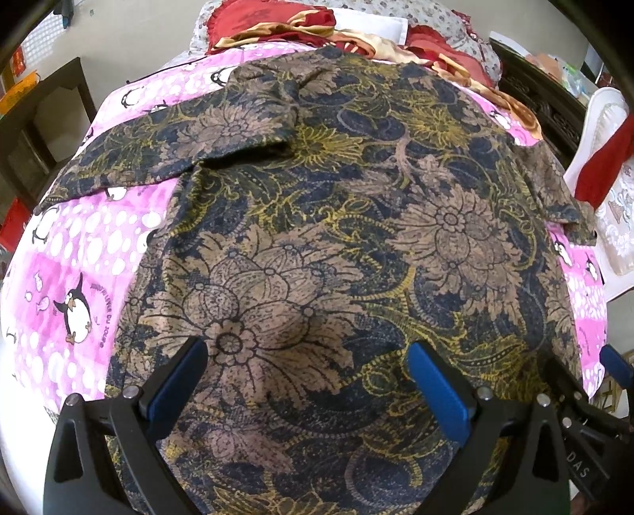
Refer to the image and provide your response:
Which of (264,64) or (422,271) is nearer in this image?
(422,271)

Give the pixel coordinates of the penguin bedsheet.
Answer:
(79, 277)

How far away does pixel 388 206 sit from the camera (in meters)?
0.185

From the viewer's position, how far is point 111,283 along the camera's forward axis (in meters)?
0.143

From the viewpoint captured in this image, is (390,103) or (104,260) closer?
(104,260)

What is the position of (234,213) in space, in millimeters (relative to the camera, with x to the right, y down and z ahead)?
(-55, -43, 175)

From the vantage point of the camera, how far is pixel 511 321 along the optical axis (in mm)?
139

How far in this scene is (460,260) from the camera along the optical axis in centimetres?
16.5

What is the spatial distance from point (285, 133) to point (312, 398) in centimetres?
19.6

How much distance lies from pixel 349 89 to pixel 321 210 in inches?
8.02

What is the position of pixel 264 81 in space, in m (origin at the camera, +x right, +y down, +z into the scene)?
(-0.049, -0.223, 0.219)

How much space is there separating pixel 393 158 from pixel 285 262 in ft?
0.509

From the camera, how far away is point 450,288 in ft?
0.502

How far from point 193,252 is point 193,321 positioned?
4.8cm

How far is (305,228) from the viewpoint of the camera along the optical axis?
0.172 m

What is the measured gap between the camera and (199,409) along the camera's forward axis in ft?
0.375

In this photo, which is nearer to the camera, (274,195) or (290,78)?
(274,195)

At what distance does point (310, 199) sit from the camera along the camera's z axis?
0.601ft
